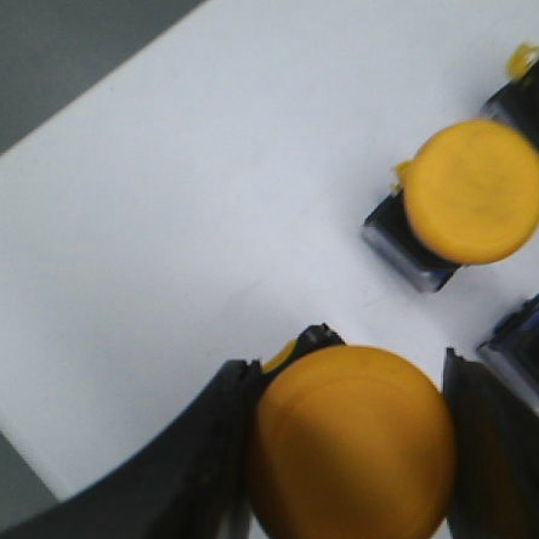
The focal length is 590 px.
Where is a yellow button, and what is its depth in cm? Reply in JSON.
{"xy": [352, 454], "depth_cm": 10.3}
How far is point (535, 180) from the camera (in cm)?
16.0
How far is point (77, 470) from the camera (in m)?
0.209
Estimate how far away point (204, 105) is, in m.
0.228
